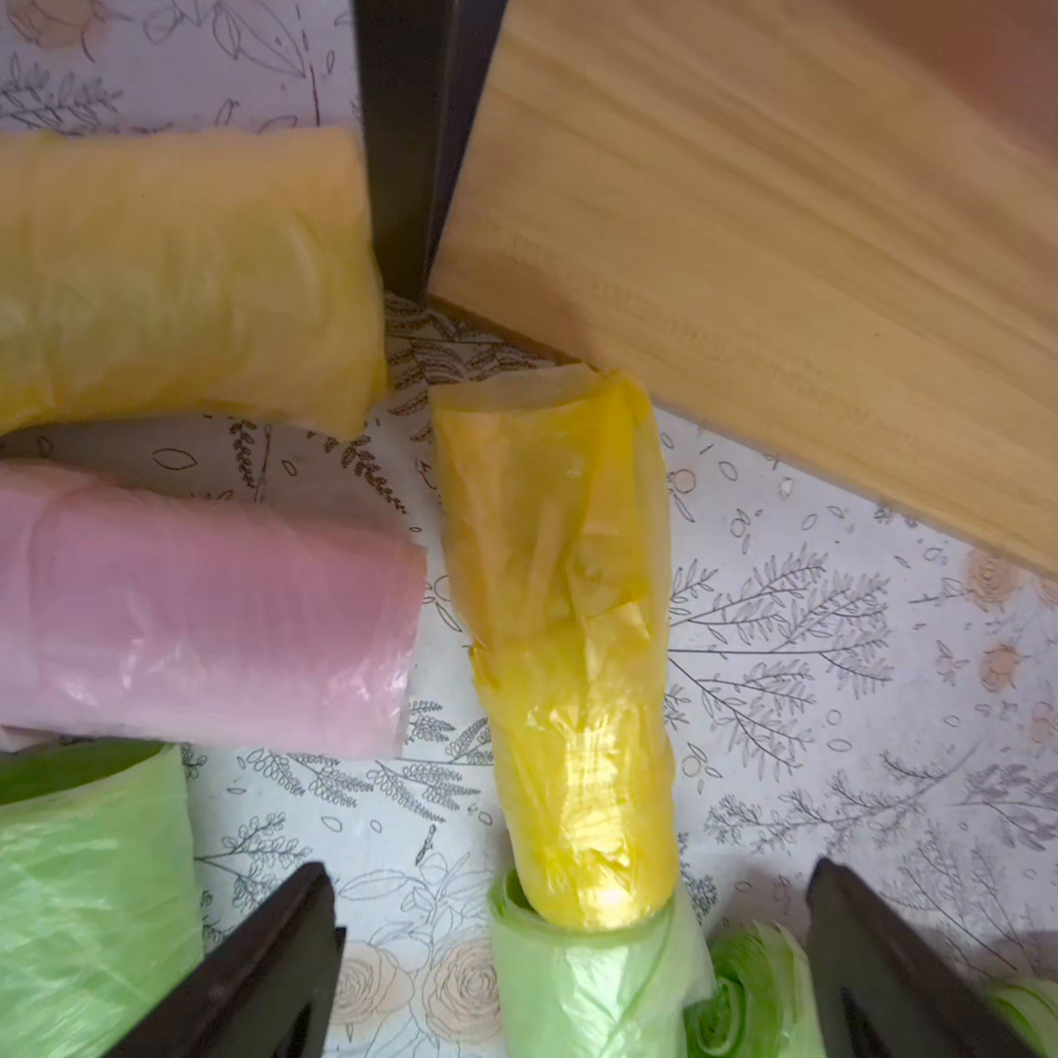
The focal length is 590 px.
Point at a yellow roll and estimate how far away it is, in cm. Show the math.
Location: (553, 475)
Endpoints: (541, 371), (595, 930)
Apparent size = sqrt((595 - 541)**2 + (930 - 371)**2) = 562 px
Actual size ~ 13.7 cm
Distance from the camera = focal length * actual size / apparent size = 590 * 13.7 / 562 = 14.4 cm
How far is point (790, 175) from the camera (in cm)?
19.5
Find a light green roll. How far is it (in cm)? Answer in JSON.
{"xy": [758, 1019], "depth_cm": 18.3}
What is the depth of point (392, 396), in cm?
17.8
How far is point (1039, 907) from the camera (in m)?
0.27
